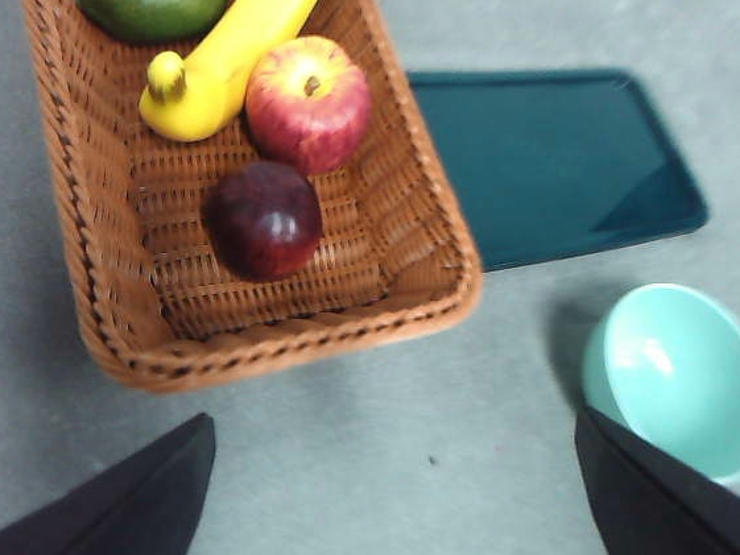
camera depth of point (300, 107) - 31.9 cm
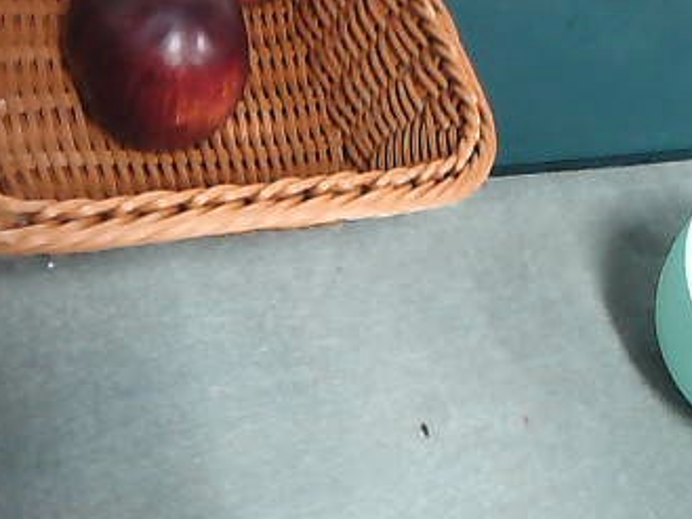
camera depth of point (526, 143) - 43.0 cm
